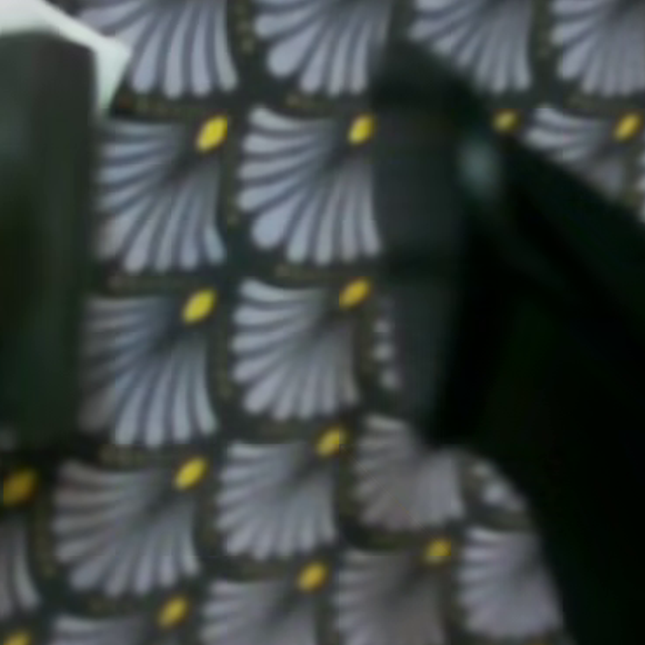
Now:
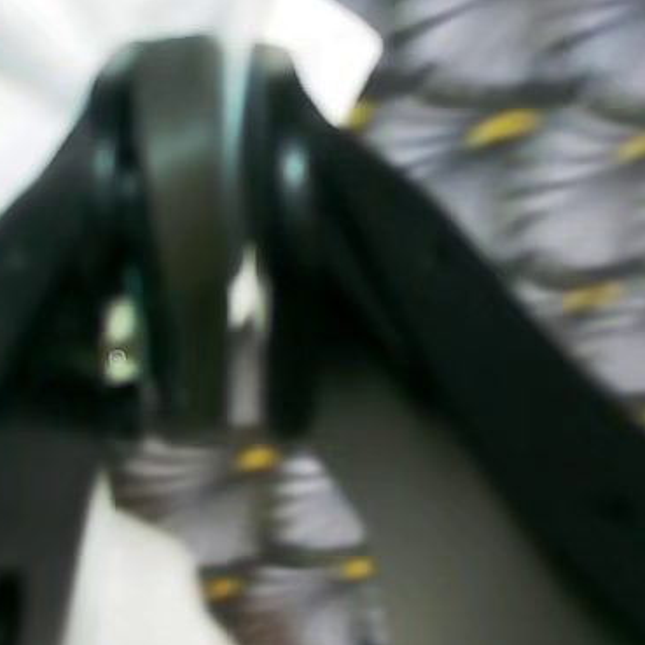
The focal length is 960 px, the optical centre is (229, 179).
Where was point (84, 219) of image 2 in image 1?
on the gripper
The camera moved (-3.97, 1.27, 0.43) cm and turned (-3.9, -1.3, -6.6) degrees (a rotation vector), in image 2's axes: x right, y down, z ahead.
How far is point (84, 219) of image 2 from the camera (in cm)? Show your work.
Match in image 1: it moves with the camera, so can't triangulate
Depth: about 9.0 cm
